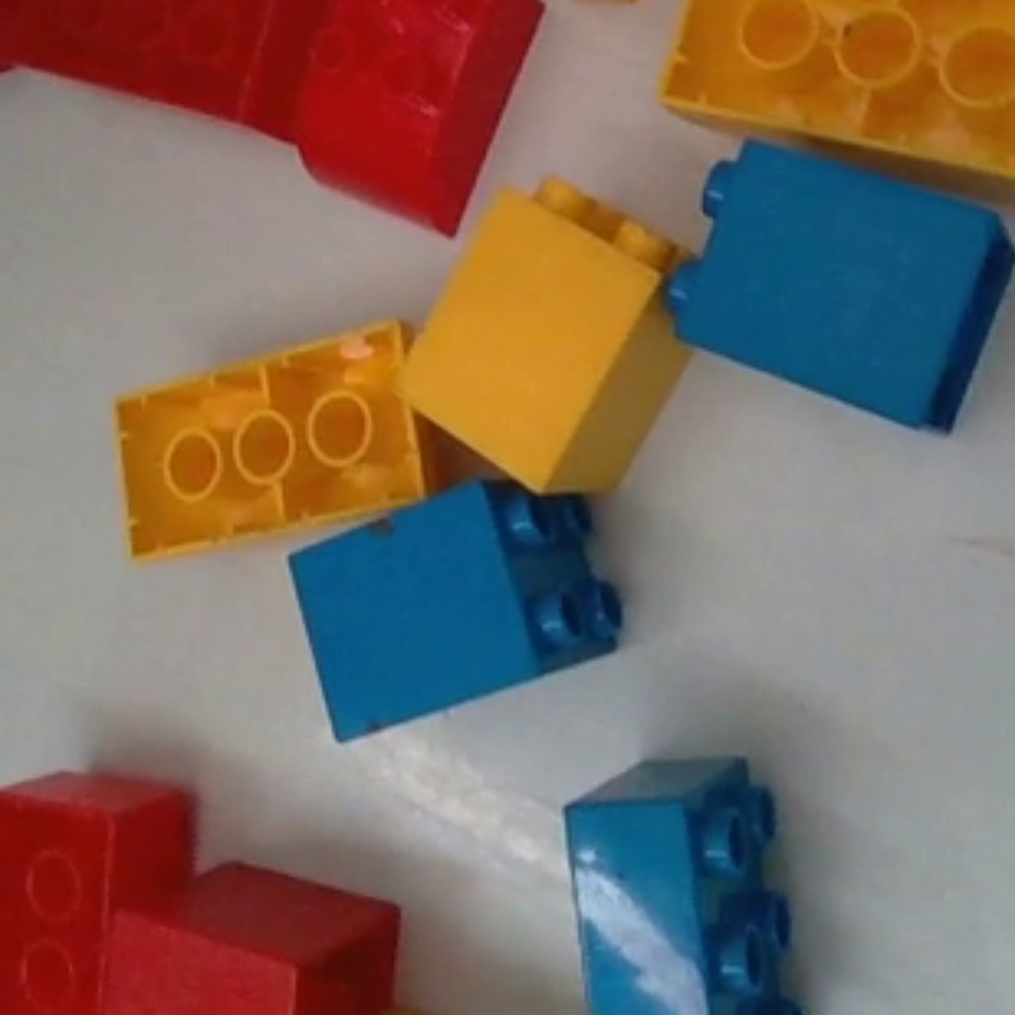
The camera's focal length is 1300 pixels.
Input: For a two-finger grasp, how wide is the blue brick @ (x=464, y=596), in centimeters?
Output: roughly 3.1cm
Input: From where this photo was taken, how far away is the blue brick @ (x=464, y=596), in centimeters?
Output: roughly 20.0cm
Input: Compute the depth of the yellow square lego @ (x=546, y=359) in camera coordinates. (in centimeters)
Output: roughly 19.8cm
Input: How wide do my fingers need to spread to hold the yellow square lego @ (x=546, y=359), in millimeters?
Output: roughly 41mm
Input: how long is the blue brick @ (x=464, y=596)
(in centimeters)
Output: roughly 4.7cm
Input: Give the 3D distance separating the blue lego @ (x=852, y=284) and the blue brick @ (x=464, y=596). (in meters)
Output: roughly 0.076m
